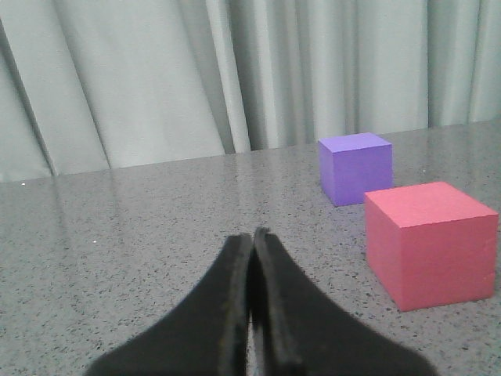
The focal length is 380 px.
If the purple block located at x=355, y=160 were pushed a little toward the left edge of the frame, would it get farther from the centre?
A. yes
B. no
B

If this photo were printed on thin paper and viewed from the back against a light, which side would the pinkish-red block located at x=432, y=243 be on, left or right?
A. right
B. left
B

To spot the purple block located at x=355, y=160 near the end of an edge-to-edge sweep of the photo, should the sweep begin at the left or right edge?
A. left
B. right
A

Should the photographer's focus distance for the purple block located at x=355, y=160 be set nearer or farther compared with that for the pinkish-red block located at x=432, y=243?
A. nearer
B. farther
B

